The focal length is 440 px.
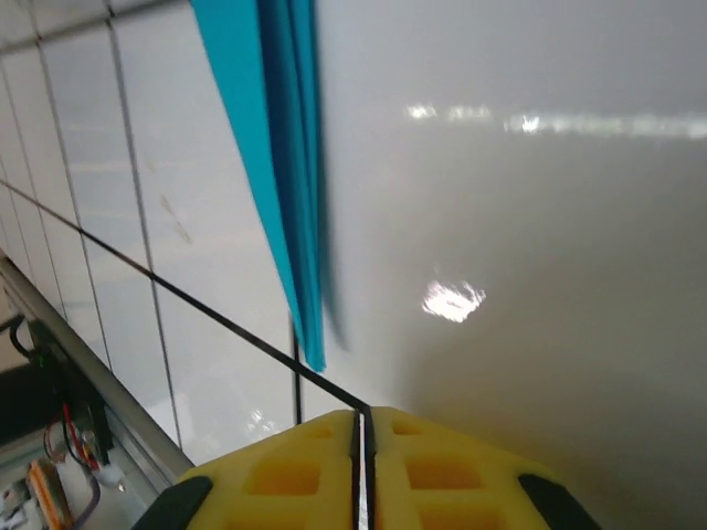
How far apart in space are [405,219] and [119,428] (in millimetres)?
323

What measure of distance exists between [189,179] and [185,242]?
0.086 ft

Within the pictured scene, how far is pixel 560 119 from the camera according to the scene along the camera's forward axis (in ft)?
0.20

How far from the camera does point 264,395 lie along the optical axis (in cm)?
14.7

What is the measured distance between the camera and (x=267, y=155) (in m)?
0.10

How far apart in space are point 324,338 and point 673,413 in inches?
2.97

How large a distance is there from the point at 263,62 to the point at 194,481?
83mm

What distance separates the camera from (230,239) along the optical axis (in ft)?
0.45

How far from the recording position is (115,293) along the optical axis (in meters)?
0.24

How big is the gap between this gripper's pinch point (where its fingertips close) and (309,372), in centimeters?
3.5

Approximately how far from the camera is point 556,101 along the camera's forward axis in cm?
6.2

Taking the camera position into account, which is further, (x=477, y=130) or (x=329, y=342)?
(x=329, y=342)

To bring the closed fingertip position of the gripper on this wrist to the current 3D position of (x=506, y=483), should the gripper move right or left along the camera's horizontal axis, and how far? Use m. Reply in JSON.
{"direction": "right", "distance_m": 0.019}

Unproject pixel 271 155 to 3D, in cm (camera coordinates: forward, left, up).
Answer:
(10.0, 1.9, 2.6)

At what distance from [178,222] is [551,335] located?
0.13 metres

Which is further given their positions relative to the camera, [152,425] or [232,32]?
[152,425]

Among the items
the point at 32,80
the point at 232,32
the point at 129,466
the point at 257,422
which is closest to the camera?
the point at 232,32

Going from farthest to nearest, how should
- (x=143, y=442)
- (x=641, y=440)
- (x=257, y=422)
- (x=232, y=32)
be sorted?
1. (x=143, y=442)
2. (x=257, y=422)
3. (x=232, y=32)
4. (x=641, y=440)

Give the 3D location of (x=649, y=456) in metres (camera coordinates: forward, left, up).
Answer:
(0.066, -0.045, -0.028)

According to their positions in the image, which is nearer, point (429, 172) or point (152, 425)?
point (429, 172)

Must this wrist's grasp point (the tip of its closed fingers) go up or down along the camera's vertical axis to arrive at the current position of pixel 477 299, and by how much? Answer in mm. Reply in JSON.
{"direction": "up", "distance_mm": 29}

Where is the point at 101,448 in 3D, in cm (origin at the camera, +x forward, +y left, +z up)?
(34.9, 20.4, -14.5)

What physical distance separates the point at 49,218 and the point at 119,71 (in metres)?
0.20

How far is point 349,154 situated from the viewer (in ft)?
0.30

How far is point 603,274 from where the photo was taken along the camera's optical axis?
0.209ft

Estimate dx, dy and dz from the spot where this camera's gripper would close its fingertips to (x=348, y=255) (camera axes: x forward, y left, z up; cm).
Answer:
(0.7, 0.3, 3.8)

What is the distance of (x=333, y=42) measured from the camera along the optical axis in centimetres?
8.7
